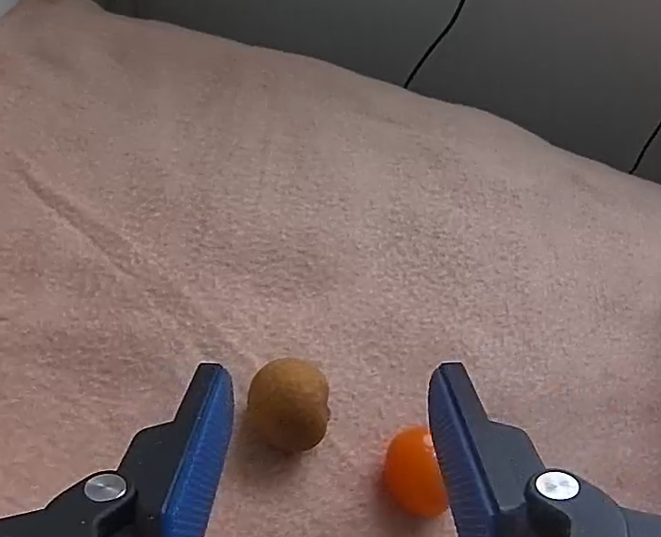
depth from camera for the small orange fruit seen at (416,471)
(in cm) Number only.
15.9
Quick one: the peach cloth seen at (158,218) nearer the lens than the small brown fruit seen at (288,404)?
no
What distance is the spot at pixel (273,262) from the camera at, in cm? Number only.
21.1
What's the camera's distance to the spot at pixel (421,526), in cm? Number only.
16.3
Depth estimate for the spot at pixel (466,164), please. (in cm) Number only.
27.9
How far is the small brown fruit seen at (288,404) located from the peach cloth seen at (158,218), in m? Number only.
0.091
